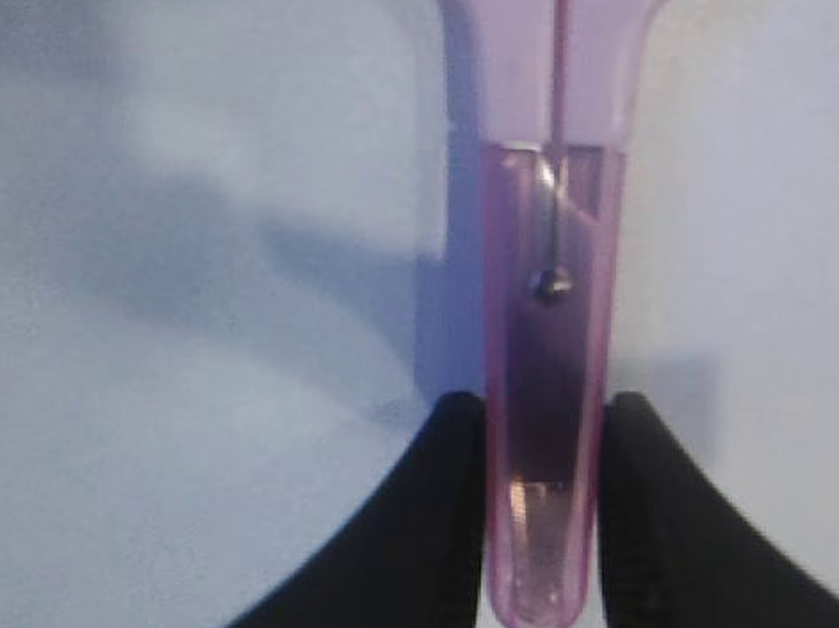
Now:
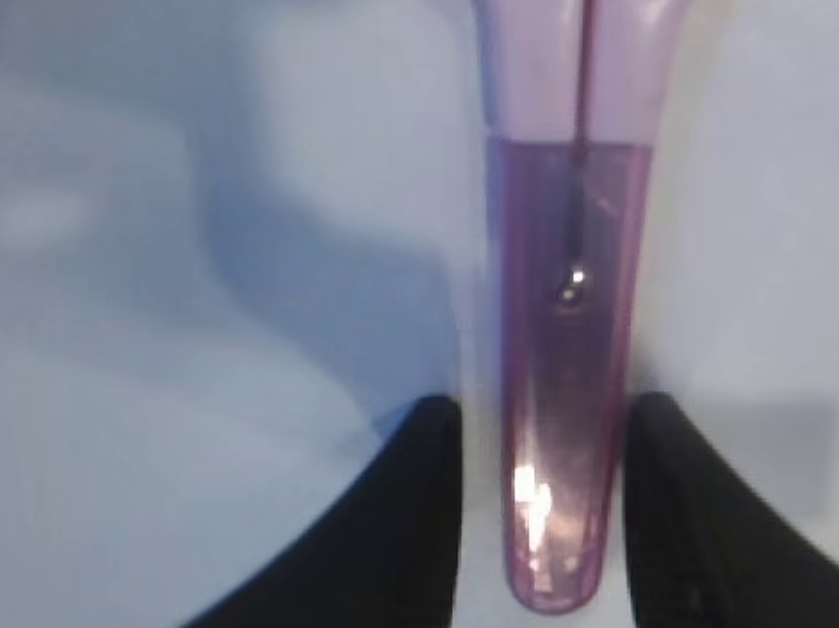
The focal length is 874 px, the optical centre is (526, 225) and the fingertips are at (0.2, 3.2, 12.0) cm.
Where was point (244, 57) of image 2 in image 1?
[234, 64]
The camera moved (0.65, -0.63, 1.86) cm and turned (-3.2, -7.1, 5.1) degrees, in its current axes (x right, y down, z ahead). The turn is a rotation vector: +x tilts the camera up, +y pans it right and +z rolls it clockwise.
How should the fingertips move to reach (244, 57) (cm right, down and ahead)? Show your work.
In image 1: (234, 64)
Lens distortion: small
Without the rotation = (234, 64) rotated by (3.2, 7.1, -5.1) degrees = (333, 41)
Disparity in x = 333 - 244 = 89 px
Pixels from centre = 333 - 526 = -193 px
Depth = (focal length * move right - pixels from centre * move ahead) / disparity = (874 * 0.65 - (-193) * 1.86) / 89 = (568.1 - (-358.98)) / 89 = 927.08 / 89 = 10.4 cm
Right of the camera = (x - centre x) * depth / focal length = (244 - 526) * 10.4 / 874 = -3.4 cm
Down from the camera = (y - centre y) * depth / focal length = (57 - 225) * 10.4 / 874 = -2.0 cm
From the fingertips = (right, down, depth) - fingertips = (-3.4, -2.0, 10.4) - (0.2, 3.2, 12.0) = (-3.6, -5.2, -1.6) cm
Between the fingers? no
